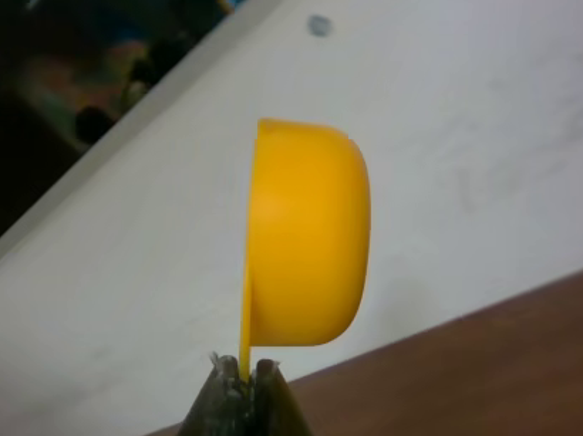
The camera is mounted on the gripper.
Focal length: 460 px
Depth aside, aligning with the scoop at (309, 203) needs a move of 1.2cm to the right and 3.3cm up.
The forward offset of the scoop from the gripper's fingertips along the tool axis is 1.6cm.
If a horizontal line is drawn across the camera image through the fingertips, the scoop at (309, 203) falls above it.
